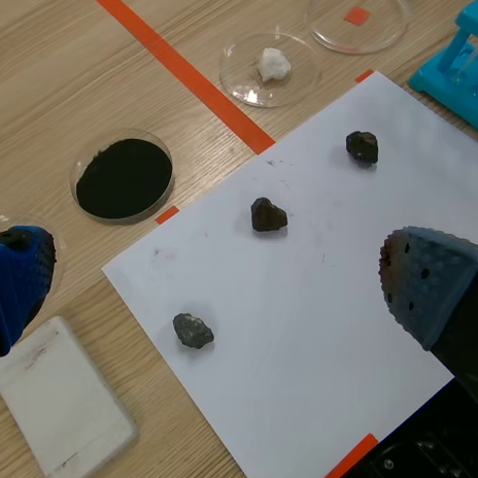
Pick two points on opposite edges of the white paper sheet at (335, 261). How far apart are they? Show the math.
Real size ≈ 21.3 cm
Edge pixels: (260, 155), (431, 395)
Size in pixels = sqrt((431 - 260)^2 + (395 - 155)^2) = 295 px
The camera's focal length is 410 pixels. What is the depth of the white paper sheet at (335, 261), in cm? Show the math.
Depth = focal length * real size / size in pixels = 410 * 21.3 / 295 = 29.6 cm
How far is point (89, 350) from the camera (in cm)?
29.5
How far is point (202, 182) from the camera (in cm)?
33.9
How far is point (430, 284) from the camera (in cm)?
8.9
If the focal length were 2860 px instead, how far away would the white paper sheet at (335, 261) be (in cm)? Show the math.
Depth = focal length * real size / size in pixels = 2860 * 21.3 / 295 = 206.5 cm
